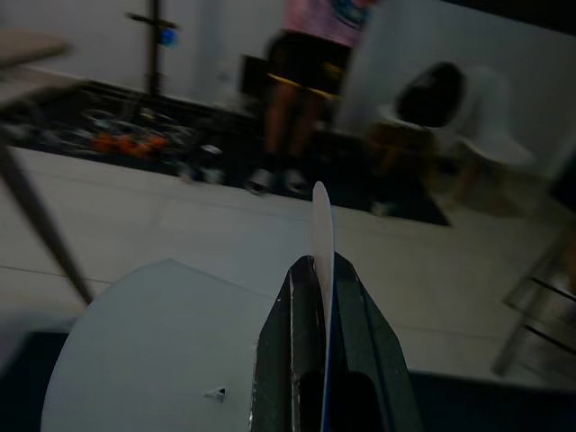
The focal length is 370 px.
From this vantage point, how far off is the surface at (335, 325)? Round it.
I'd say 0.07 m.
Work out whether the surface at (255, 413) or the surface at (33, 210) is the more distant one.
The surface at (33, 210), it's more distant.
From where this photo was taken, how far away is the surface at (326, 312)? Round it.
I'd estimate 0.08 m.
Could you estimate how far the surface at (274, 326) is from the camera? Round it.
Its depth is about 0.08 m.
What's the 3D distance the surface at (326, 312) to the surface at (274, 326)? Round it.
My estimate is 0.01 m.
Give an estimate of the distance between the surface at (33, 210) and the surface at (335, 325). Round it.
The distance is about 0.90 m.
